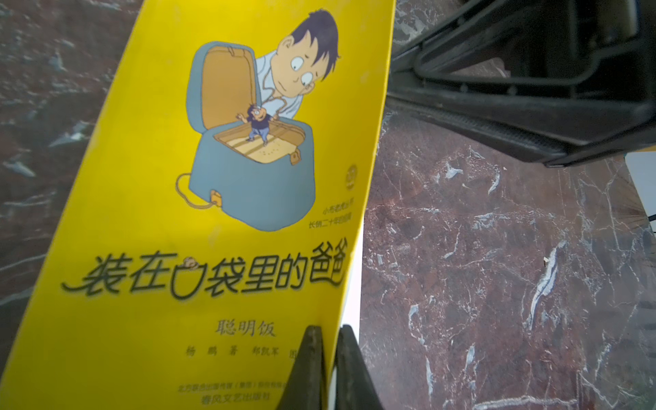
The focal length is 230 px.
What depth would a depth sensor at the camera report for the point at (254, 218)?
Approx. 4.6in

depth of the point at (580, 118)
Approx. 3.0in

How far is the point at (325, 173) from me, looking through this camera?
Approx. 4.5in

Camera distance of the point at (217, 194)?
Approx. 4.7in

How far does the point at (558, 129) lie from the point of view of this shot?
Approx. 3.2in

